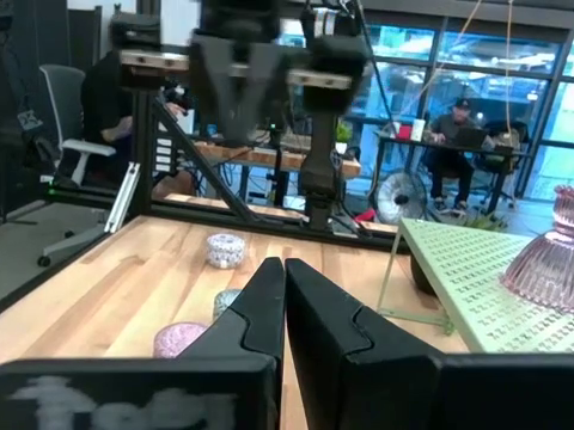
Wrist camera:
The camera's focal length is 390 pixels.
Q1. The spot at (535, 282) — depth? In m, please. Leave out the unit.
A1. 0.34

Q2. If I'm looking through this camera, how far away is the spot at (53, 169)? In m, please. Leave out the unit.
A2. 0.78

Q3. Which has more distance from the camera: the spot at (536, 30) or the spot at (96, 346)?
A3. spot at (536, 30)

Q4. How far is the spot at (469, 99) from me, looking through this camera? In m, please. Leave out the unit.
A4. 4.08

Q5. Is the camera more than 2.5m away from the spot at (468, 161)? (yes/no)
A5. yes

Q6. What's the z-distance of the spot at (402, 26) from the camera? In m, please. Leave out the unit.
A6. 3.92

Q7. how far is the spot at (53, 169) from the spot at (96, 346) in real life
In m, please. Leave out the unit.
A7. 0.55

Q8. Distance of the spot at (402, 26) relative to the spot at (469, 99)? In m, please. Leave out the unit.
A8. 1.00

